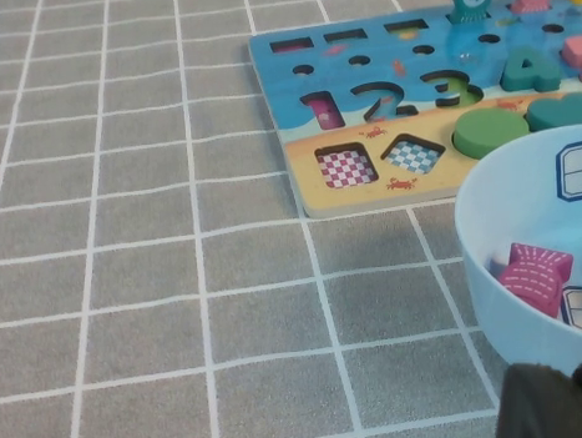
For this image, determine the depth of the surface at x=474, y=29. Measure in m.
0.461
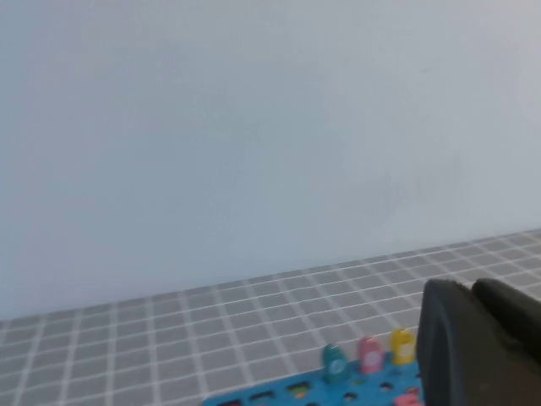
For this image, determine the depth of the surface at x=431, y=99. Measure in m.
0.754
